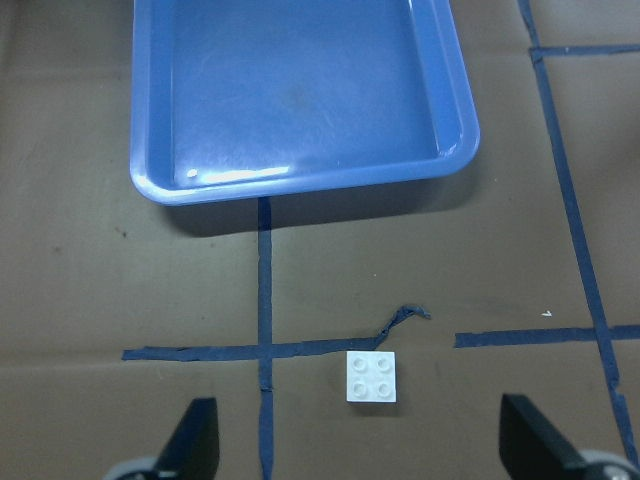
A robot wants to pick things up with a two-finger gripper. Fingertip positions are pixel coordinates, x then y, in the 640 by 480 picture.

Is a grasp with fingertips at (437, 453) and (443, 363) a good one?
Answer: No

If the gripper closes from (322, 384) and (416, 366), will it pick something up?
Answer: Yes

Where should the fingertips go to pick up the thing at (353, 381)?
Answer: [[331, 376], [409, 378]]

